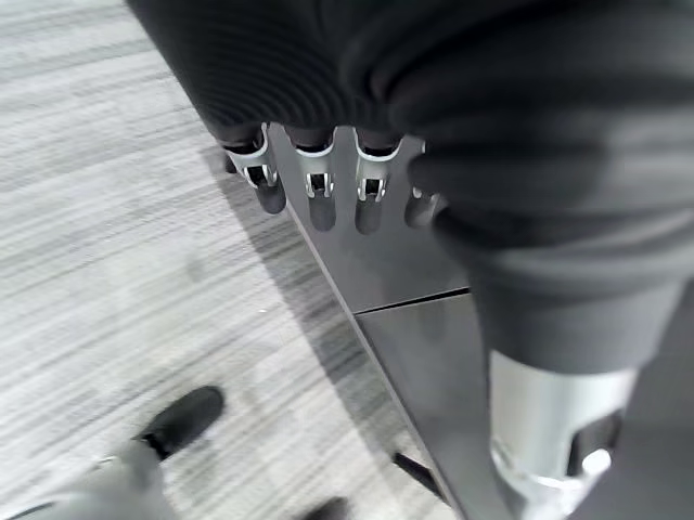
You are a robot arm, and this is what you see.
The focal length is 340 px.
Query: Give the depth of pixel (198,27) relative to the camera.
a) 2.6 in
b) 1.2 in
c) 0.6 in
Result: a
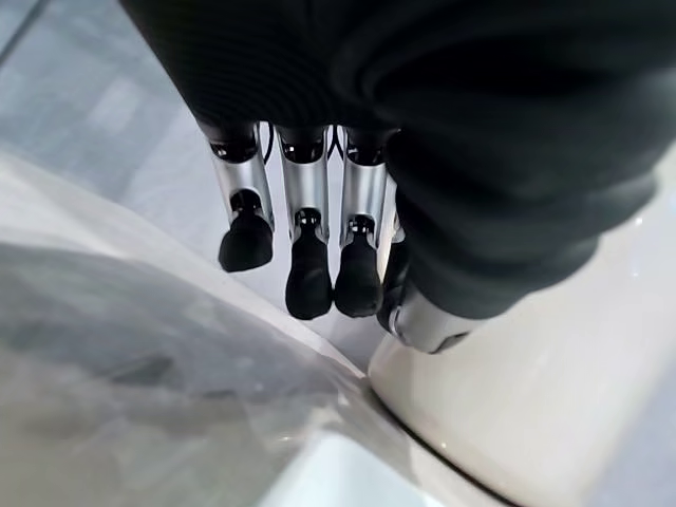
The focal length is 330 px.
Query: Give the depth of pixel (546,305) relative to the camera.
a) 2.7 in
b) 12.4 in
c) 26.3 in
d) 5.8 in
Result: d
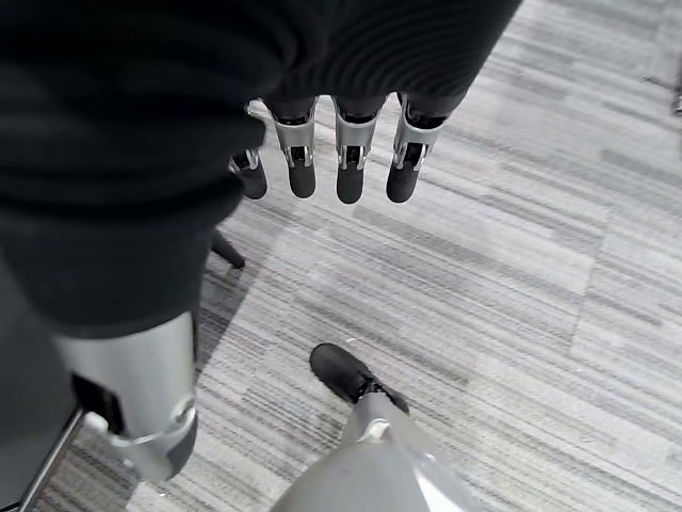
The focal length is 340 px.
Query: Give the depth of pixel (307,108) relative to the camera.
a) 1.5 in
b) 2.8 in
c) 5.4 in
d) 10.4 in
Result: c
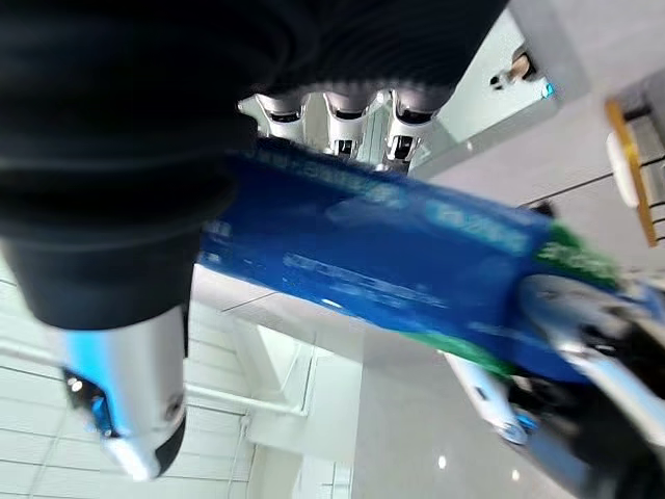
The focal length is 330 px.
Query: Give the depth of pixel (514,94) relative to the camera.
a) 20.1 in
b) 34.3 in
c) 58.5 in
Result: a
